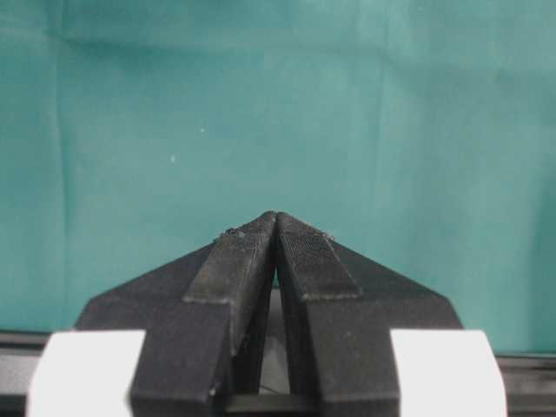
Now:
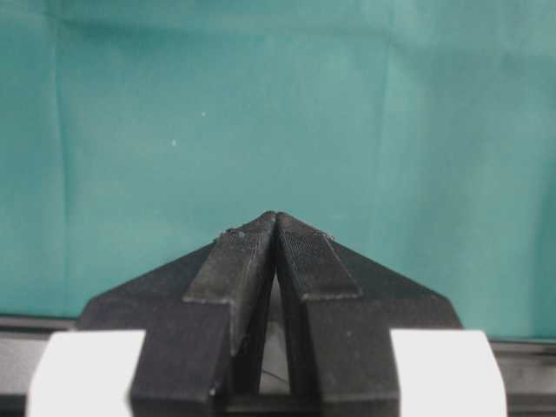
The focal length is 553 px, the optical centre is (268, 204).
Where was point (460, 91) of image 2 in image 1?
[455, 107]
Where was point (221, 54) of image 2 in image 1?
[219, 71]
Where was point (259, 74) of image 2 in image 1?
[256, 90]
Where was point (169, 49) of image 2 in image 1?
[168, 67]
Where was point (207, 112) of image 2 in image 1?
[205, 128]
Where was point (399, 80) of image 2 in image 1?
[394, 96]
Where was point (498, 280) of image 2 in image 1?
[495, 294]
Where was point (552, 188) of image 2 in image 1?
[547, 202]
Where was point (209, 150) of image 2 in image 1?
[208, 165]
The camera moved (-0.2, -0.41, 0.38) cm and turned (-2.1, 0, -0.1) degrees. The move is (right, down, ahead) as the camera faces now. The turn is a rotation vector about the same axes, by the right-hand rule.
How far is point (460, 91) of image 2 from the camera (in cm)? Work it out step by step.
Same point in image 1: (455, 107)
Lens distortion: small
Without the rotation = (455, 107) rotated by (2.1, 0, 0.1) degrees = (457, 86)
Disparity in y = 86 - 91 = -5 px, too small to triangulate
Depth by eye ≈ 39.0 cm
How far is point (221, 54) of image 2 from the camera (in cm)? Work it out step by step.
Same point in image 1: (219, 71)
Lens distortion: small
Without the rotation = (219, 71) rotated by (2.1, 0, 0.1) degrees = (219, 49)
Disparity in y = 49 - 54 = -5 px, too small to triangulate
Depth by eye ≈ 38.0 cm
